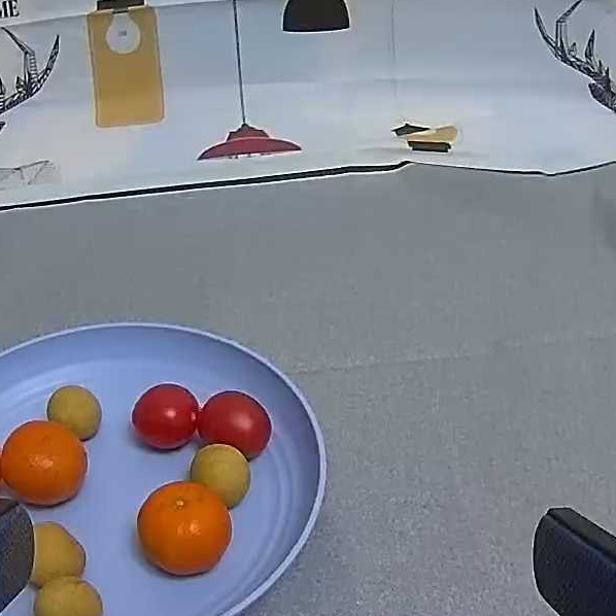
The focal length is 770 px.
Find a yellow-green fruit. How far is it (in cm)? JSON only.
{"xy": [219, 468], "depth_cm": 32.5}
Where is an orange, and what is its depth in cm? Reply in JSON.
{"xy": [179, 519], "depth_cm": 29.6}
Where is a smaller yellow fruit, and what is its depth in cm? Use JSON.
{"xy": [71, 408], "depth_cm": 36.1}
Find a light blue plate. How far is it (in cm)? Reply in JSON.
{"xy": [150, 612], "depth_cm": 28.9}
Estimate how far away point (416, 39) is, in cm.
64.8
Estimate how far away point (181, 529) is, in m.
0.293
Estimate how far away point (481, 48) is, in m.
0.654
